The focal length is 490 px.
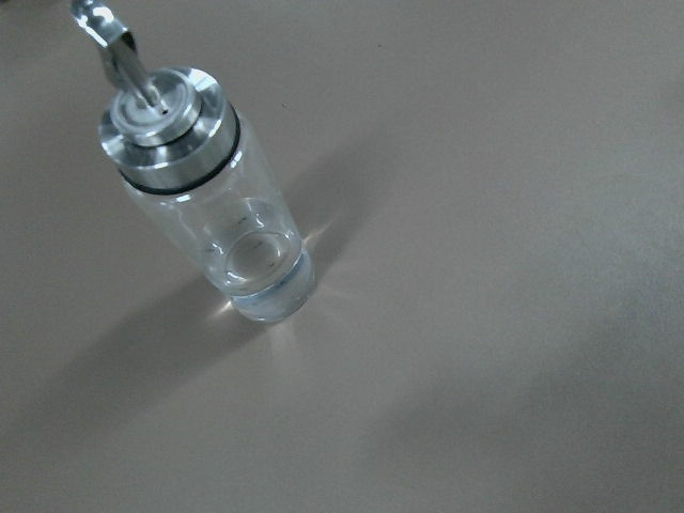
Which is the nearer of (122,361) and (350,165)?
(122,361)

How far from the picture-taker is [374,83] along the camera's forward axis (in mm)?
396

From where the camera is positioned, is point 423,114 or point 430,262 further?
point 423,114

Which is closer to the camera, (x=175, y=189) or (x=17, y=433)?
(x=175, y=189)

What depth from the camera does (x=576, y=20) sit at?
393 millimetres

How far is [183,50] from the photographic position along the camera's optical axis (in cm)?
44.2

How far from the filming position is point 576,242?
0.319 m

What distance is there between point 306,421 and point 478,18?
1.126 ft

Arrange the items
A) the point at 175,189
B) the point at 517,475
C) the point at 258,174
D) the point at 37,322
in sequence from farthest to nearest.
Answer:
the point at 37,322
the point at 517,475
the point at 258,174
the point at 175,189

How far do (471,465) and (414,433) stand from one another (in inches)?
1.39

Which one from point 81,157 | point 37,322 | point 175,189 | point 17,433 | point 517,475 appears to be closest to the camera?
point 175,189

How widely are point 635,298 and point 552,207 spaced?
7.6 cm

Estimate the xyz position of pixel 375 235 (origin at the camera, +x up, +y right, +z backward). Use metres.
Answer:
(0.013, 0.022, -0.341)

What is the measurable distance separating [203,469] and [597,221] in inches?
11.50

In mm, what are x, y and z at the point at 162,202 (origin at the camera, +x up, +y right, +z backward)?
(21, -72, -197)

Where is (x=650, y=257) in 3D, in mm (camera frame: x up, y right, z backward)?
(-1, 192, -308)

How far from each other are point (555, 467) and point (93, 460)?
0.894 ft

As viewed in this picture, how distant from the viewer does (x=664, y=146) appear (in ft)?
1.107

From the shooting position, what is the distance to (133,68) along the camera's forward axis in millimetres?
169

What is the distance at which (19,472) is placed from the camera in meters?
0.308

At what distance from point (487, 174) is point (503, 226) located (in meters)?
0.041

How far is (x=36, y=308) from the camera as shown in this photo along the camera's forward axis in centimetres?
35.5

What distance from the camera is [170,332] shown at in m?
0.333
